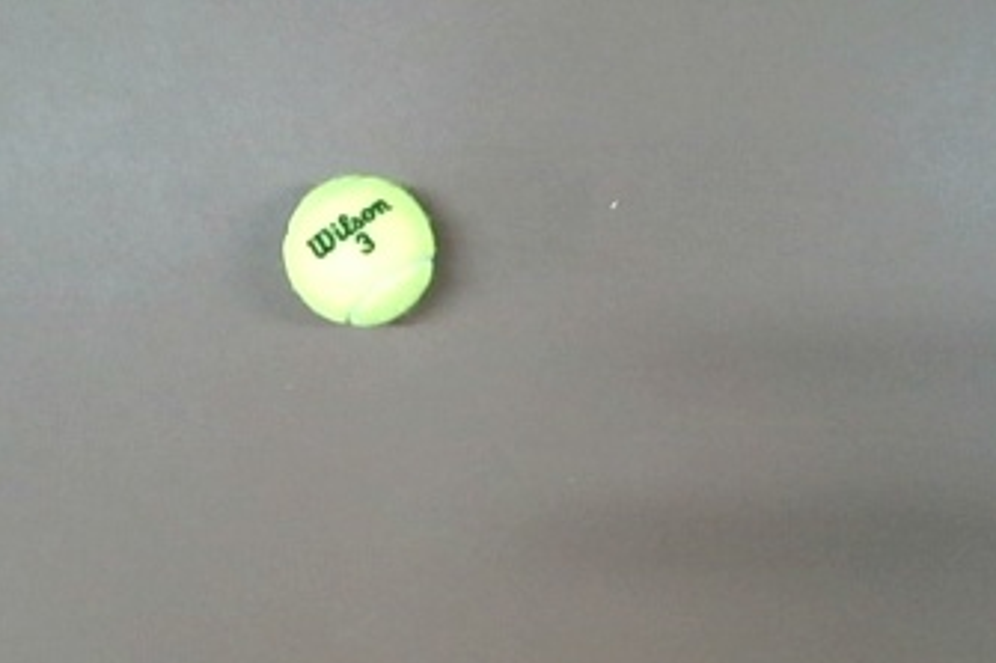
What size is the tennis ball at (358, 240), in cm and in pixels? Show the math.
Actual span ≈ 6.6 cm
Opposite edges: (358, 176), (358, 325)
Span in the image = 325 - 176 = 149 px
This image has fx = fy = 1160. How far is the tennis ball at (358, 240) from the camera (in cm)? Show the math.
Depth = focal length * actual span / span in the image = 1160 * 6.6 / 149 = 51.4 cm
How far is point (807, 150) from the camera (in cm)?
55.1
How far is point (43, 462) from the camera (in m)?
0.583
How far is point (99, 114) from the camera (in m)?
0.553
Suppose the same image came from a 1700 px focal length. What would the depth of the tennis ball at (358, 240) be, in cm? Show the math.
Depth = focal length * actual span / span in the image = 1700 * 6.6 / 149 = 75.3 cm
